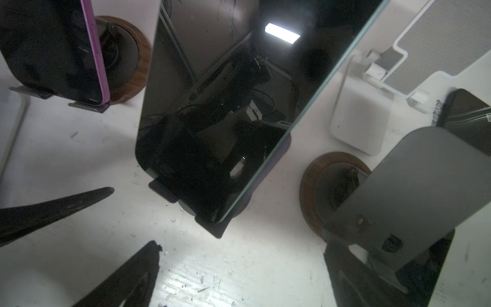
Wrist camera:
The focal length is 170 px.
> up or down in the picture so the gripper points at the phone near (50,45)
Up.
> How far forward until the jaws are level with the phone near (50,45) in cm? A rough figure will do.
Roughly 8 centimetres.
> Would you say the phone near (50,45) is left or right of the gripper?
Left.
